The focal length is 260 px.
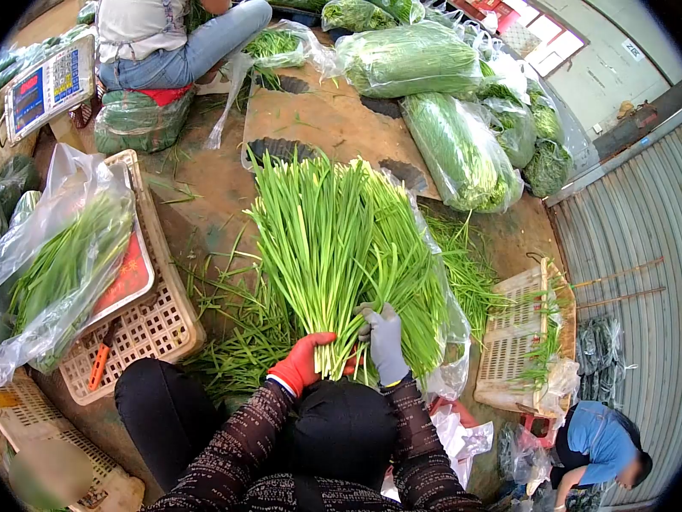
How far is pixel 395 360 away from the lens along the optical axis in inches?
15.51

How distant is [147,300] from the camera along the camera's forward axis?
1.421 feet

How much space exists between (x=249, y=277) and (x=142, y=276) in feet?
1.16

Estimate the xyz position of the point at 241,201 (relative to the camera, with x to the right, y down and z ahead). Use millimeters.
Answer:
(-317, -175, 783)

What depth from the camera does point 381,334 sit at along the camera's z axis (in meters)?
0.41

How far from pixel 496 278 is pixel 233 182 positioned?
4.080ft

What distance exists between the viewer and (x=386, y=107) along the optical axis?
105.7cm

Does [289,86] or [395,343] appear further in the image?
[289,86]

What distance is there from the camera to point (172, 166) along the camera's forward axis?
0.72 meters

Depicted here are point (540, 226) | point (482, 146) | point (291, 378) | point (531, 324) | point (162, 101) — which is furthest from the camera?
point (540, 226)

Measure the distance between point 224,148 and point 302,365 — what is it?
77.9cm

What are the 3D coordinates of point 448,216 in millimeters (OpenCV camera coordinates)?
(501, -184, 1145)

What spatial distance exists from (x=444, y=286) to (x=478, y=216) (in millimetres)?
660

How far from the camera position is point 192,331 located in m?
0.46

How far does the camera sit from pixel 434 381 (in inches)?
25.78

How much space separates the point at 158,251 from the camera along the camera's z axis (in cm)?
47.6

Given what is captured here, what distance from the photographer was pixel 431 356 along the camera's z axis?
55.8cm

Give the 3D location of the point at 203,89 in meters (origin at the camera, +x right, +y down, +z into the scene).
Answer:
(-0.568, -0.699, 0.818)

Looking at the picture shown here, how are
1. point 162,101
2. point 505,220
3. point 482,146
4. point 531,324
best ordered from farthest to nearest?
1. point 505,220
2. point 482,146
3. point 531,324
4. point 162,101

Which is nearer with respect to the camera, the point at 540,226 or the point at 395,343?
the point at 395,343

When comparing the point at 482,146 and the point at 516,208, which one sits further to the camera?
the point at 516,208

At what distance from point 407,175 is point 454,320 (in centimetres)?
59.3

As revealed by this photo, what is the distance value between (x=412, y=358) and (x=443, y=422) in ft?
1.14
